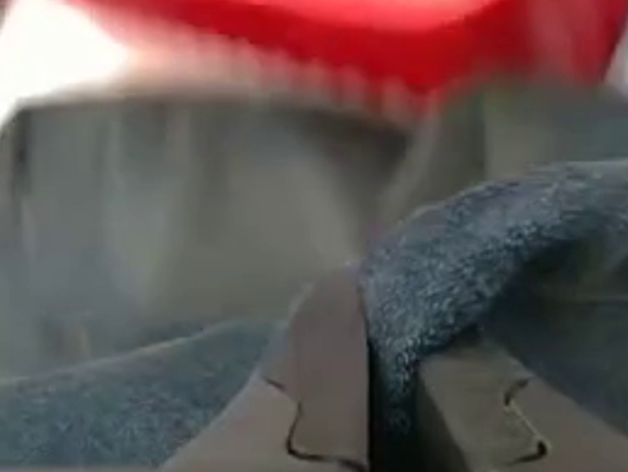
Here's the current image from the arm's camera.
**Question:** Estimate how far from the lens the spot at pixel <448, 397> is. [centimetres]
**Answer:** I'd say 7.2 centimetres.

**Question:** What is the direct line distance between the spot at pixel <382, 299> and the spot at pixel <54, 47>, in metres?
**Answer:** About 0.734 metres, straight-line.

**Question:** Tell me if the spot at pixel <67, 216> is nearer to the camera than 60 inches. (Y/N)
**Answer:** Y

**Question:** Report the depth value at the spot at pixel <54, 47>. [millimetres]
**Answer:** 753 millimetres, roughly.

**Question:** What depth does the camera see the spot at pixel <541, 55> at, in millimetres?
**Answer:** 357 millimetres from the camera.

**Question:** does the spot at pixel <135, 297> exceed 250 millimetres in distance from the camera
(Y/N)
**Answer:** Y

